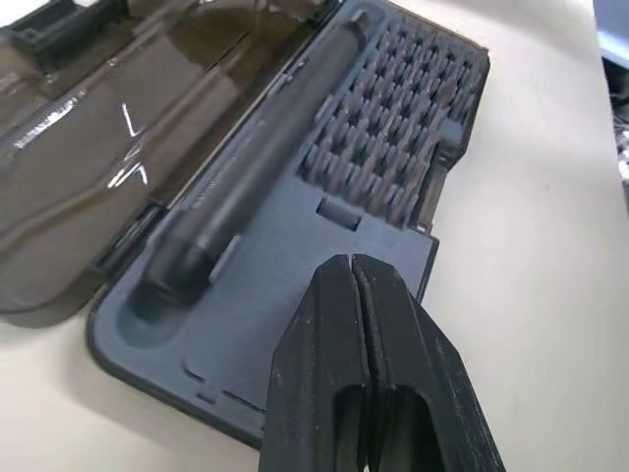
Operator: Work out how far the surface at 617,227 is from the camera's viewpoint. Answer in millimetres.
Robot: Somewhere near 173 millimetres.
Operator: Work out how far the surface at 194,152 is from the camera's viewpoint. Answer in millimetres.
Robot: Somewhere near 136 millimetres.
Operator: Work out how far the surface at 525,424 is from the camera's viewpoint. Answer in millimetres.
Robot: Somewhere near 120 millimetres.
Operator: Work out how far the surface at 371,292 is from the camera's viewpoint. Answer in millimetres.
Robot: Somewhere near 72 millimetres.
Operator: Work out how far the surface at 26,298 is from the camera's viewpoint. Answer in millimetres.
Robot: Somewhere near 105 millimetres.
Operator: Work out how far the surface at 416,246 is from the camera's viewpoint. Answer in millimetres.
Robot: Somewhere near 124 millimetres.
